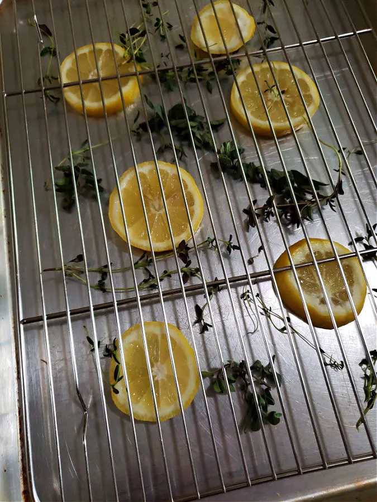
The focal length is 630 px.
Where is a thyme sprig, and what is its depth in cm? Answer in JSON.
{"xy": [139, 265], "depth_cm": 39.2}
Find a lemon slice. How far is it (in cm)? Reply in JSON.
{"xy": [157, 372], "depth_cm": 36.3}
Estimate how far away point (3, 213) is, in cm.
40.8
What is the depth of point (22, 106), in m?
0.437
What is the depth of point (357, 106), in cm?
43.9
